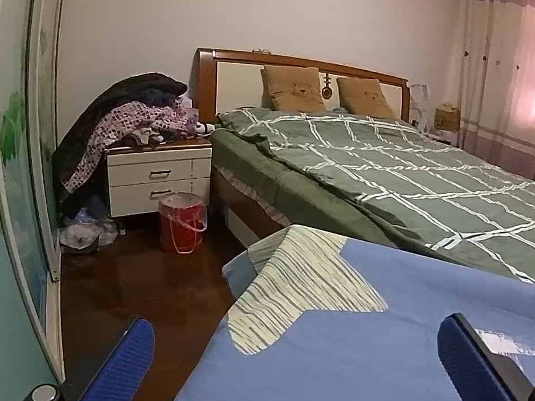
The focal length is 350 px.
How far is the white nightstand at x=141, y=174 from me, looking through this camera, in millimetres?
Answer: about 1788 millimetres
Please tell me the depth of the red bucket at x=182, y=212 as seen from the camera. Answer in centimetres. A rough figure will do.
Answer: about 180 centimetres
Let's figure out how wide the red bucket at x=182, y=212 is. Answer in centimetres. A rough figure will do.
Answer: about 25 centimetres
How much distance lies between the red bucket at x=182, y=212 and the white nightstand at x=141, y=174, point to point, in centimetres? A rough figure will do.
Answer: about 32 centimetres
